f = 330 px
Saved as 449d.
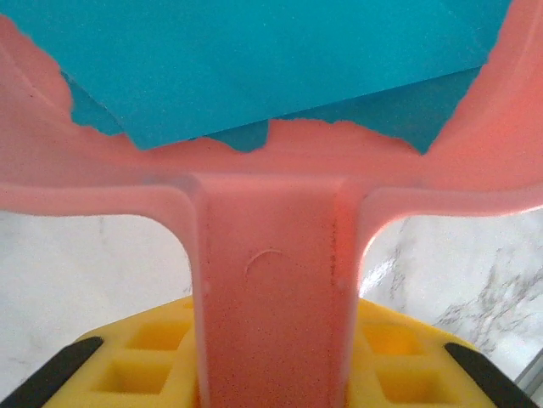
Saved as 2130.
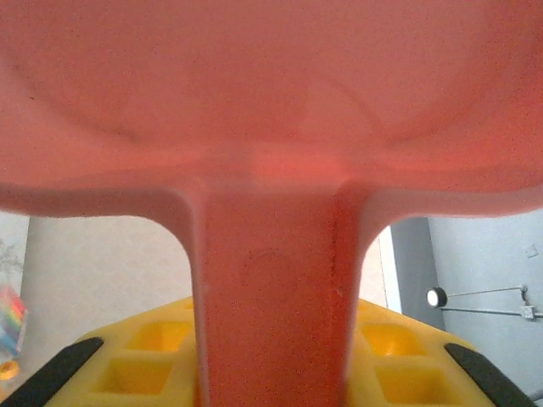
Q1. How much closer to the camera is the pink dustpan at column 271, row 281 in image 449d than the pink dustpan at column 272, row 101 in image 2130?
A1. 2.0 centimeters

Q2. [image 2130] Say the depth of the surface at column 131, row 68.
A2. 7.7 centimeters

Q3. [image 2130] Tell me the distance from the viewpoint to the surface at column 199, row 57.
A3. 7.6 centimeters

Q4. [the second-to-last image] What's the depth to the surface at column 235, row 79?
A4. 6.8 centimeters

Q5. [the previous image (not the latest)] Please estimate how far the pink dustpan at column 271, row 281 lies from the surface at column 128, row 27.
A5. 5.7 centimeters

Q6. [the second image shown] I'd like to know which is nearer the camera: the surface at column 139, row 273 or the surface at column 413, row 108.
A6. The surface at column 413, row 108

